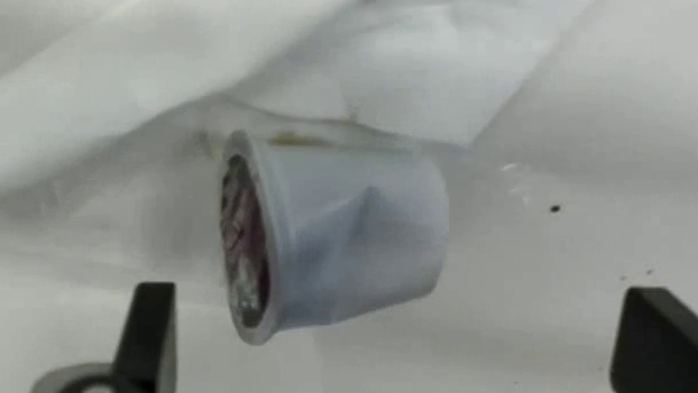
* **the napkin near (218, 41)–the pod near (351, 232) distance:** 50 mm
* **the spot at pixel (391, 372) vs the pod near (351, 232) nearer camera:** the pod near (351, 232)
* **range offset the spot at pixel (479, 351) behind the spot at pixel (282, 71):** 70 mm
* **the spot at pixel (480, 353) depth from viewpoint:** 270 mm
